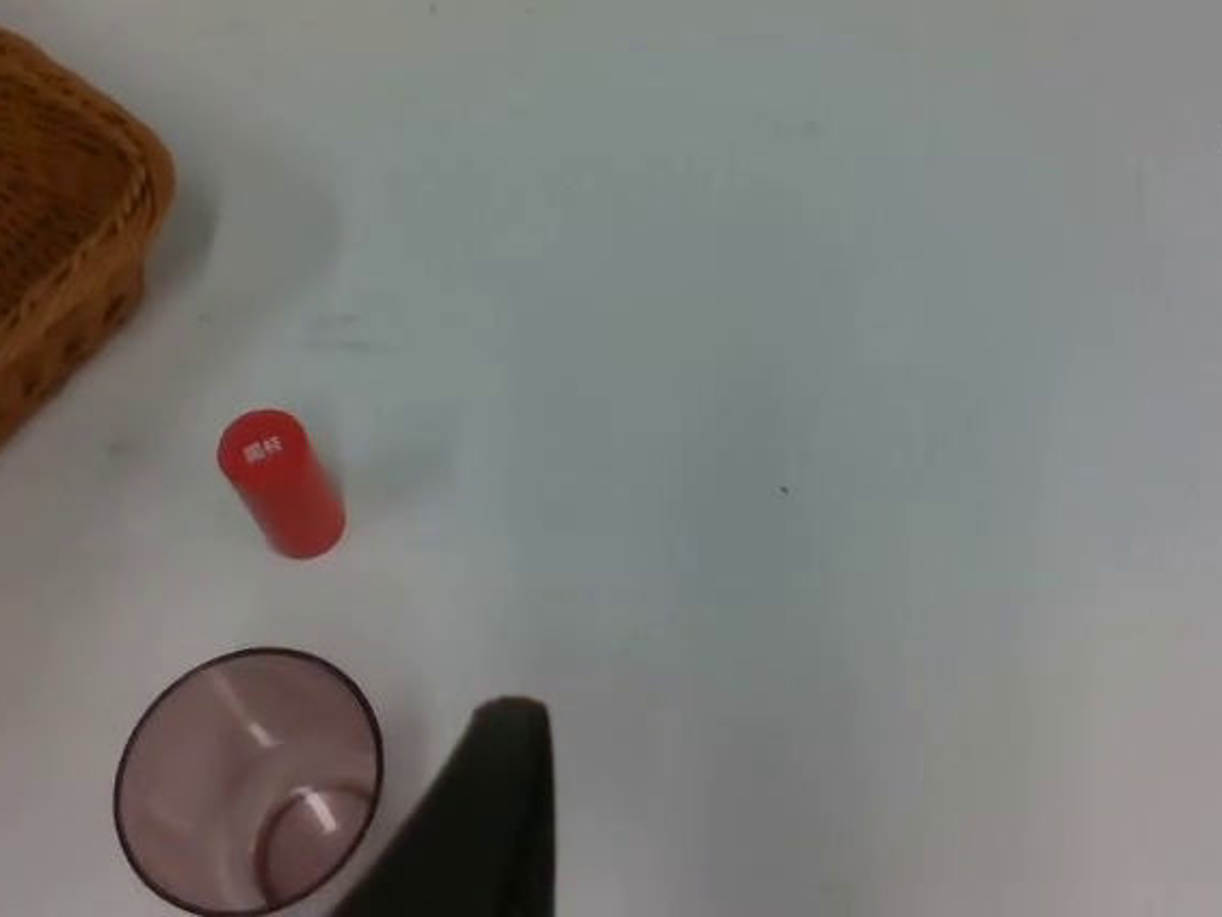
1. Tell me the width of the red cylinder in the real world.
27 millimeters.
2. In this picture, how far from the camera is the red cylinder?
430 millimeters.
